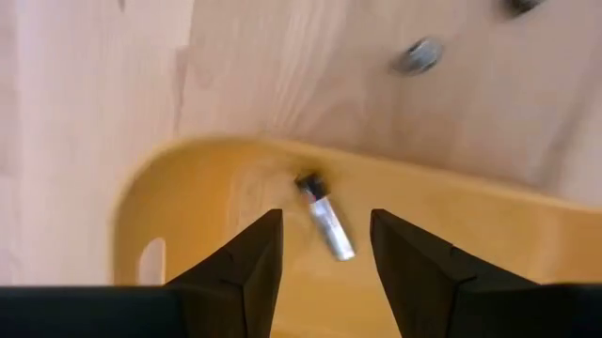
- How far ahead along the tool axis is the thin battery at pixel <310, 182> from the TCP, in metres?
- 0.058 m
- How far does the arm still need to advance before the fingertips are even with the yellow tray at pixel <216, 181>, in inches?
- 0.6 in
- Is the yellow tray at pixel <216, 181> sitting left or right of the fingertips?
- Left
